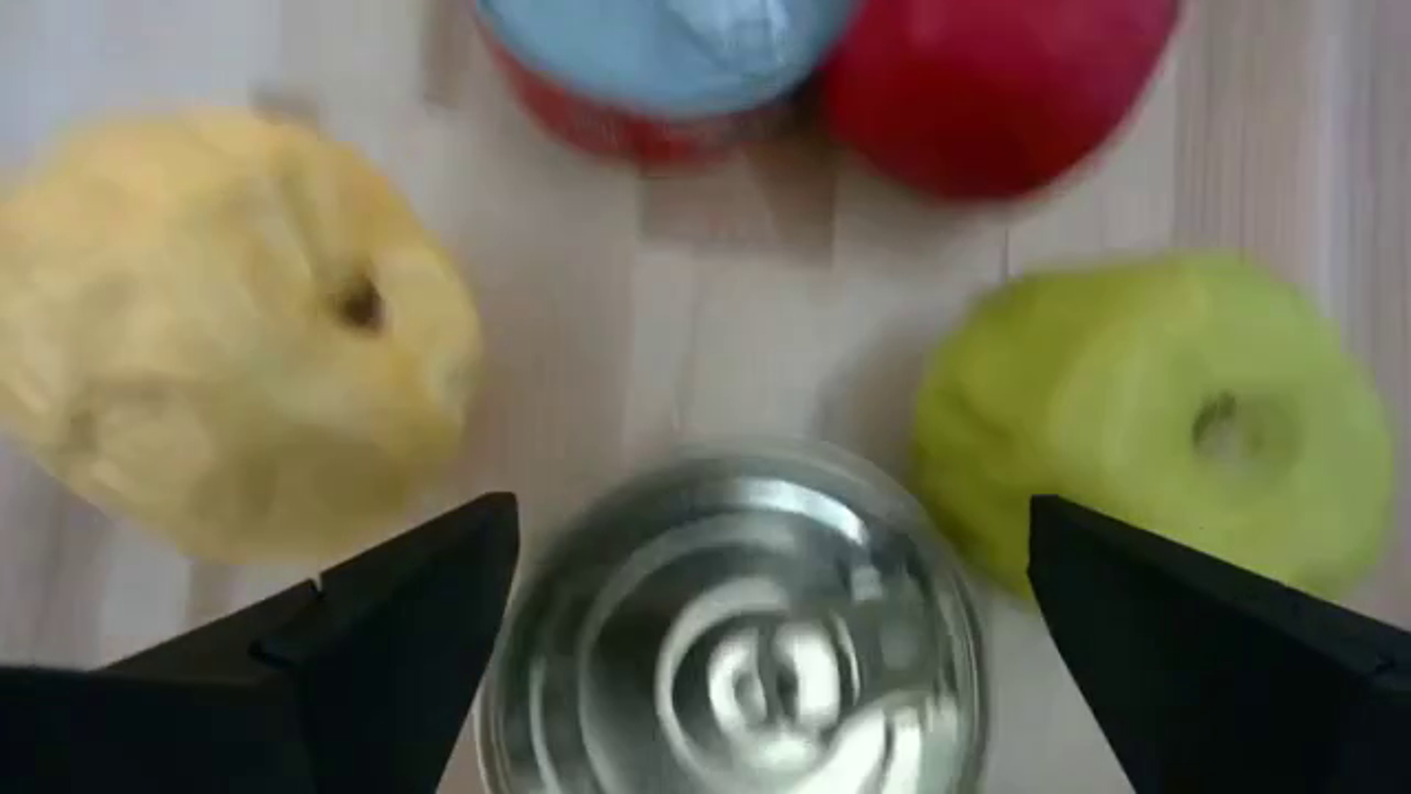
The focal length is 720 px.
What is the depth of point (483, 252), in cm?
15.8
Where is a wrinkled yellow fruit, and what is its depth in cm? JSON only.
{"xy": [221, 331], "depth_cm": 9.7}
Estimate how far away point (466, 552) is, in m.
0.088
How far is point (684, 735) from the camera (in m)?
0.110
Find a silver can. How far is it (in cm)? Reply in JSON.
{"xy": [739, 640], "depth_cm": 11.3}
